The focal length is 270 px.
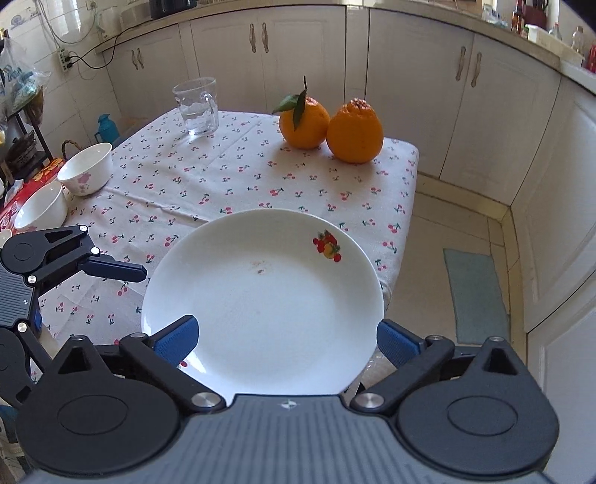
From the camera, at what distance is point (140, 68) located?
1210 mm

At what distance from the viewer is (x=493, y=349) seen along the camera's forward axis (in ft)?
0.227

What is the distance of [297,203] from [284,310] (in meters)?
0.152

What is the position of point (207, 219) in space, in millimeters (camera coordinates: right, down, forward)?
(-96, -43, 319)

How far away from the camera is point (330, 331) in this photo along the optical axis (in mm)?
200

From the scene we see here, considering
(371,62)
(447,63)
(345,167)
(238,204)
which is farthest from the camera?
(371,62)

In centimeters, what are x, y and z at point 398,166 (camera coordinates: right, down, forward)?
(16.1, -13.0, 37.1)

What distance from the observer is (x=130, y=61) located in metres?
1.184

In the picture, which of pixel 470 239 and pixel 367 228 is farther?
pixel 470 239

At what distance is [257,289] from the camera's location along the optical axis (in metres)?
0.236

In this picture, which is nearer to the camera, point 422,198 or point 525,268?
point 525,268

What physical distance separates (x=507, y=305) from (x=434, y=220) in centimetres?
46.8

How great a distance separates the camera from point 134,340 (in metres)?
0.085

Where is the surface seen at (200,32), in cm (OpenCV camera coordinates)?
(-41.3, -105.3, 94.7)

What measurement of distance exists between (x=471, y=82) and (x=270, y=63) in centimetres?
82.3

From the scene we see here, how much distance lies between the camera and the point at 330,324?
20.5 centimetres

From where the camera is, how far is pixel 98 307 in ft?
0.804

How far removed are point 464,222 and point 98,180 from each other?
126.6cm

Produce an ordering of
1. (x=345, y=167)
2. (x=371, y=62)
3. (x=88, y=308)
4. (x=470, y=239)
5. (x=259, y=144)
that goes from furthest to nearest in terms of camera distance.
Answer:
(x=470, y=239)
(x=371, y=62)
(x=259, y=144)
(x=345, y=167)
(x=88, y=308)

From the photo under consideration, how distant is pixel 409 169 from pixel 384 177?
0.173 feet

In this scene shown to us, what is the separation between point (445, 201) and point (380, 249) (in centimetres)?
107.3

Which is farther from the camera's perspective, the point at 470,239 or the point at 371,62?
the point at 470,239

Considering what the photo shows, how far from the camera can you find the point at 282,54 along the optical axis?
93.7 centimetres
